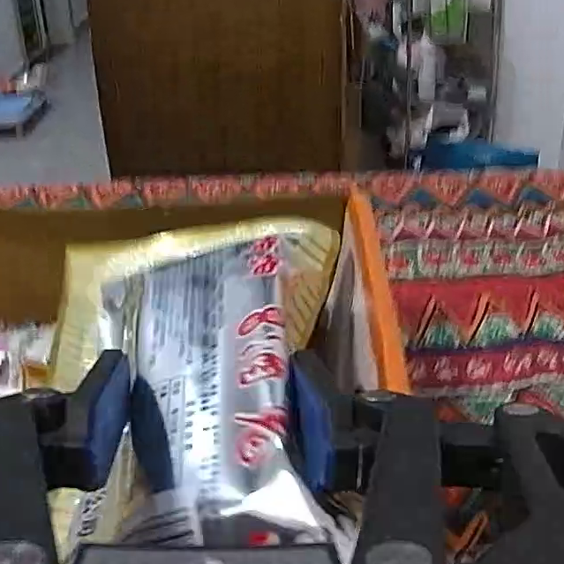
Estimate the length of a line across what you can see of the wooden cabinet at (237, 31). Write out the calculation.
Actual span ≈ 37.4 cm
Edges: (91, 39), (346, 26)
Apparent span = √((346 - 91)² + (39 - 26)²) = 255 px
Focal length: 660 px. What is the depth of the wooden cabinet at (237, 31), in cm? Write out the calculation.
Distance = focal length · actual span / apparent span = 660 · 37.4 / 255 = 96.8 cm
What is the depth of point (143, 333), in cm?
15.3
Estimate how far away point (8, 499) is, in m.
0.066
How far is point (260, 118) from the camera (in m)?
0.965
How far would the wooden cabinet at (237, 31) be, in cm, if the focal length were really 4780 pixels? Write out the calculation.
Distance = focal length · actual span / apparent span = 4780 · 37.4 / 255 = 701.1 cm
